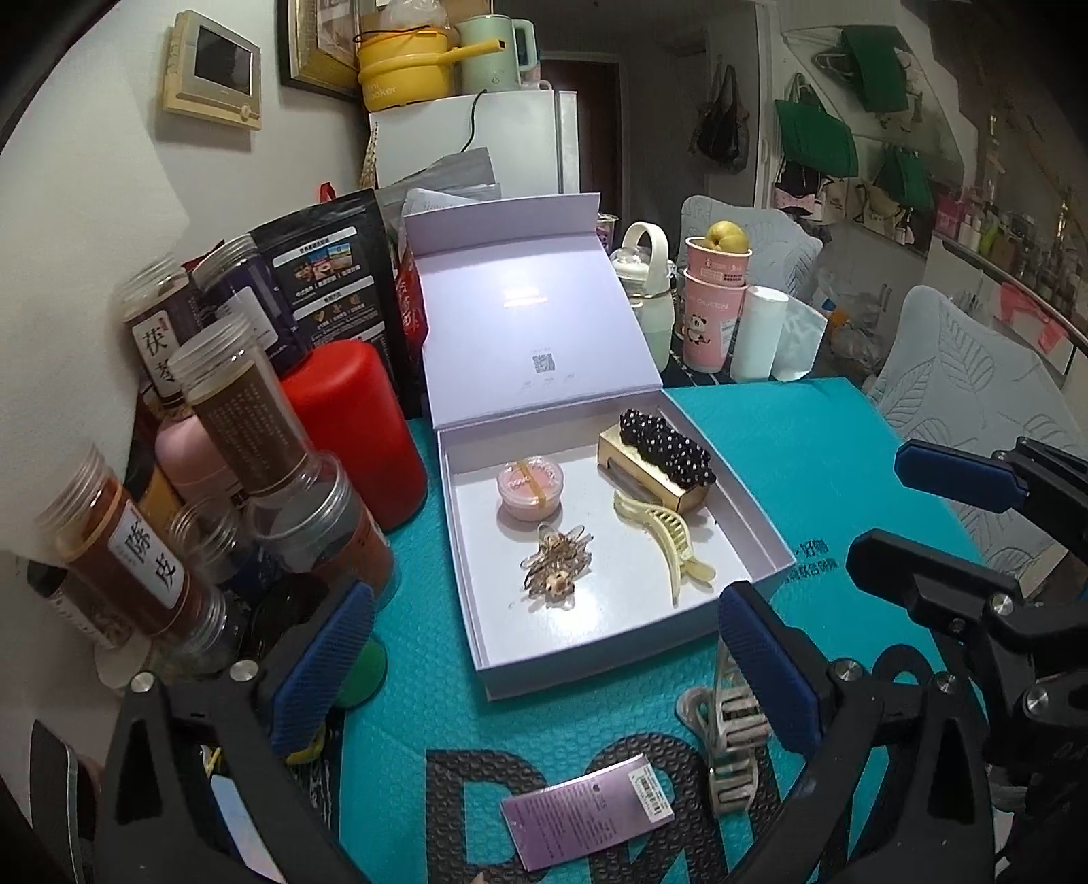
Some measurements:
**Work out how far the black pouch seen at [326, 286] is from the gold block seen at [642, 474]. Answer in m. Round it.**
0.33m

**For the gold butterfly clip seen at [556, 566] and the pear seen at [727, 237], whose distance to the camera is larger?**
The pear

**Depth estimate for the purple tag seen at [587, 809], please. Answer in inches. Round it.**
7in

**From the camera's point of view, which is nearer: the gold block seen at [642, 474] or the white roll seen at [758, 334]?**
The gold block

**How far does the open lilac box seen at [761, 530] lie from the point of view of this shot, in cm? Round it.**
28cm

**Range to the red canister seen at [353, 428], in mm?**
283mm

